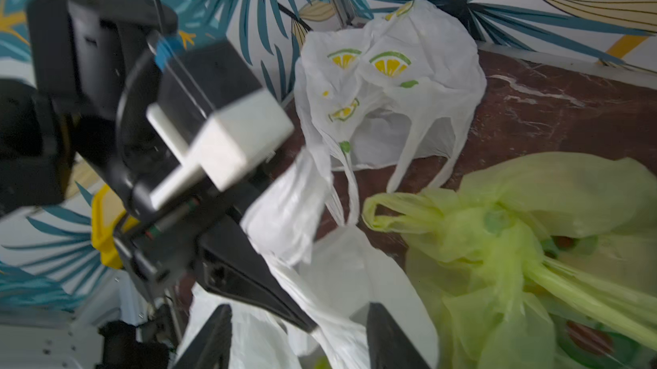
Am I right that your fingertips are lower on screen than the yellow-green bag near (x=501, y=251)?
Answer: Yes.
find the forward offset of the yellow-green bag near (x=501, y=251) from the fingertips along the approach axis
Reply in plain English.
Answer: 97 millimeters along the approach axis.
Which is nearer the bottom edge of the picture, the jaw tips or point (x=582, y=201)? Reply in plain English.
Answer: The jaw tips are closer to the bottom edge than point (x=582, y=201).
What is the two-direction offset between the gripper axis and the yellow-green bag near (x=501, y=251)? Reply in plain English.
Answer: The sideways and vertical offset from the gripper's axis to the yellow-green bag near (x=501, y=251) is 156 millimeters right and 62 millimeters down.
